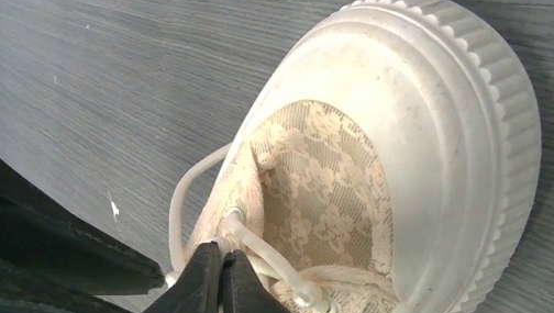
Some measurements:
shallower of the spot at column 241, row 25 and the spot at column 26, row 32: the spot at column 241, row 25
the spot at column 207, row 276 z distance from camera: 112 mm
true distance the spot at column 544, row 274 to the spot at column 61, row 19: 342 mm
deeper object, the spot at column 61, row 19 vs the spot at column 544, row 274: the spot at column 61, row 19
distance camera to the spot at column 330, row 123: 142 mm
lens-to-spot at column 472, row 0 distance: 162 mm
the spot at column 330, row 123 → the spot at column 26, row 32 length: 353 mm
